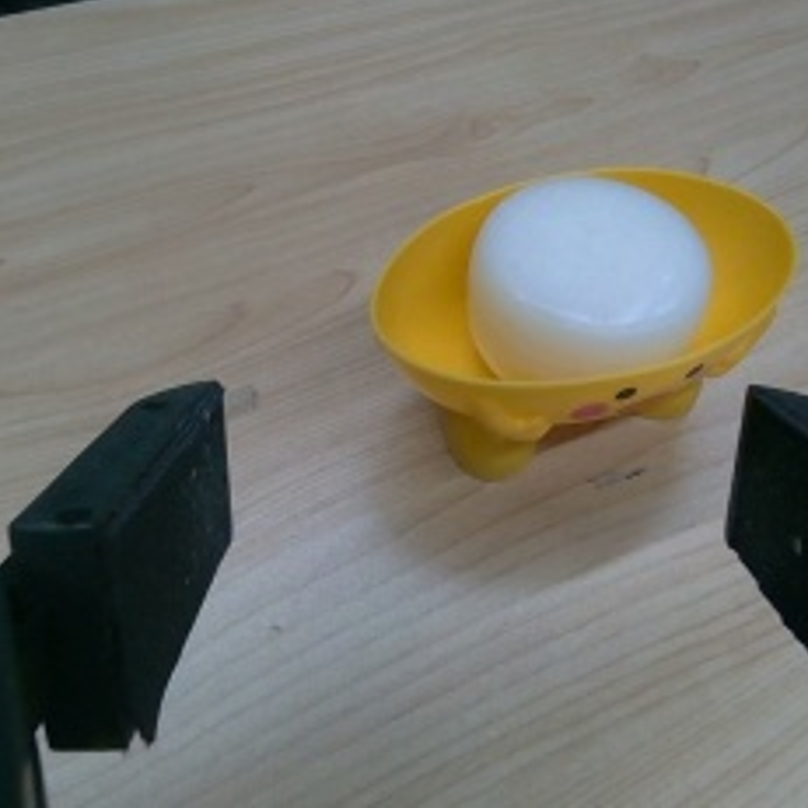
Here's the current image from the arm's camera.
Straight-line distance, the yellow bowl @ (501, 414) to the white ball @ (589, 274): four centimetres.
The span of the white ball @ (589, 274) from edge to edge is six centimetres.
